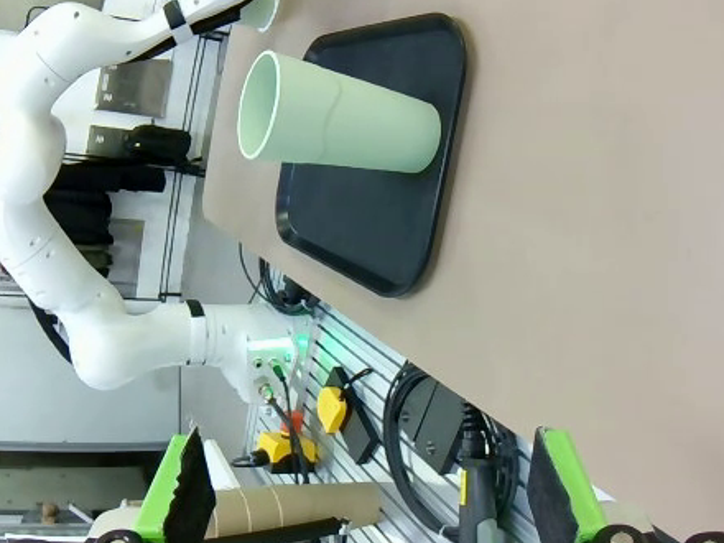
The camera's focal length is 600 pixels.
<question>What's the actual width across the cup @ (x=306, y=112) in inches? Answer in JSON.</question>
<answer>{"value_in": 2.8}</answer>
<question>wondering how long the cup @ (x=306, y=112) is
Use inches. Answer in JSON.</question>
<answer>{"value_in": 6.7}</answer>
<question>In this picture, how far from the camera is the cup @ (x=306, y=112) in inches? Answer in JSON.</question>
<answer>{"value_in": 17.0}</answer>
<question>What is the true 3D distance from the cup @ (x=306, y=112) to the black tray @ (x=361, y=221) in inches? Answer in JSON.</question>
<answer>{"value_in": 8.0}</answer>
<question>Estimate how far from the lens the black tray @ (x=361, y=221) is. Use inches. Answer in JSON.</question>
<answer>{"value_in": 24.4}</answer>
